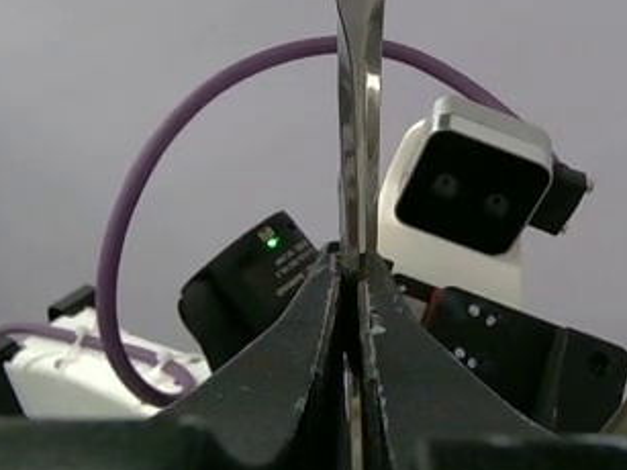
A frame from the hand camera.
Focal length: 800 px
Distance of the spot at pixel (248, 17) from the lens? -> 77 centimeters
Can you tell how far the spot at pixel (544, 19) is from the camera? -> 80 centimeters
which one is more distant the spot at pixel (615, 66) or the spot at pixel (511, 340) -> The spot at pixel (615, 66)
distance camera the spot at pixel (274, 88) -> 79 centimeters
Checking: how far is the spot at pixel (329, 209) from the spot at pixel (274, 88)? -> 13 centimeters
What's the distance from my viewpoint to the spot at pixel (329, 209)? -> 82 centimeters
